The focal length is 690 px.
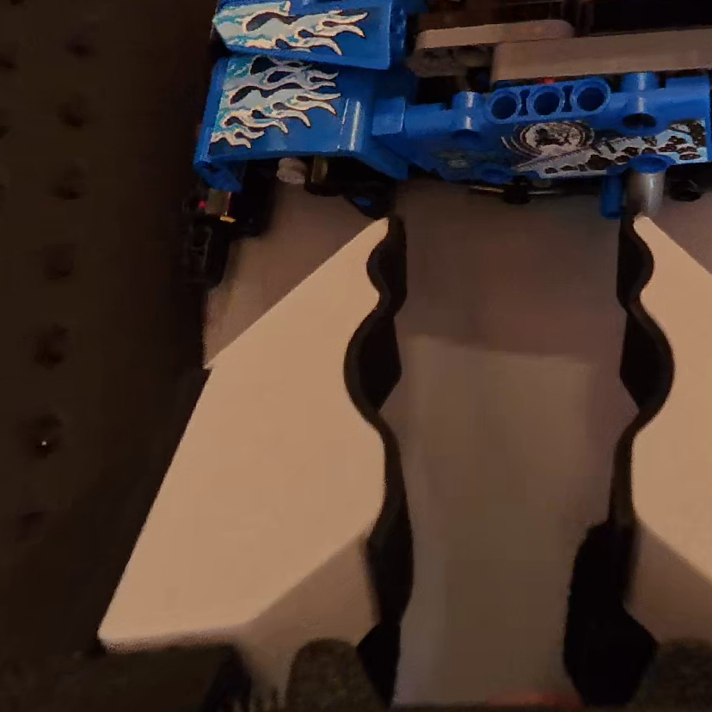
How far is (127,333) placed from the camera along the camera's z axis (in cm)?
18.6

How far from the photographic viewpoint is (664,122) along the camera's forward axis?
113 millimetres

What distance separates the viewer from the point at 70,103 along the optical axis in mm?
203

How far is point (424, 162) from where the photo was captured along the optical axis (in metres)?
0.154

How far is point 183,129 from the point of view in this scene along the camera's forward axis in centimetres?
20.3

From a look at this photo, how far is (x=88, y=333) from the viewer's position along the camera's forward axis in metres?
0.187

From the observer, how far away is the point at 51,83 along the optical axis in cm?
20.7
